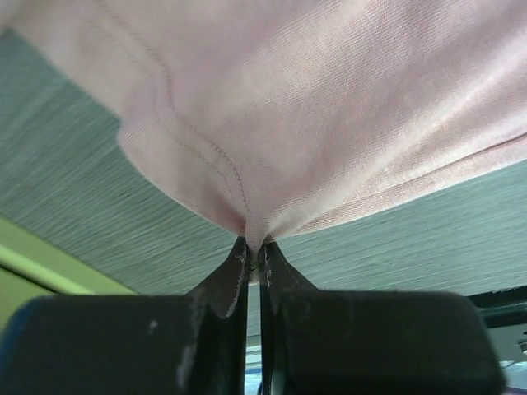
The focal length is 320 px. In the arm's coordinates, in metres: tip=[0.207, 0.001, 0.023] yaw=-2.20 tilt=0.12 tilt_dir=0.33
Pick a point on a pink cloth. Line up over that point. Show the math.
Pink cloth: pixel (288, 117)
Going straight down, the gripper lands at: (258, 227)
Gap right in the picture ≈ 0.011 m
Gap up in the picture ≈ 0.051 m
Picture right, in the arm's axes = (cos(yaw), sin(yaw)) = (cos(-2.20), sin(-2.20)) = (-0.589, -0.808)
Picture up, in the arm's axes = (-sin(yaw), cos(yaw)) = (0.808, -0.589)
Move = gap right × picture right + gap up × picture up = 0.011 × (-0.589, -0.808) + 0.051 × (0.808, -0.589) = (0.035, -0.039) m
Target = tip + move = (0.207, 0.001) + (0.035, -0.039) = (0.242, -0.038) m
Length of the move = √(0.035² + (-0.039)²) = 0.052 m
Lined up to begin with (within 0.02 m)? 0.052 ≥ 0.02, so no
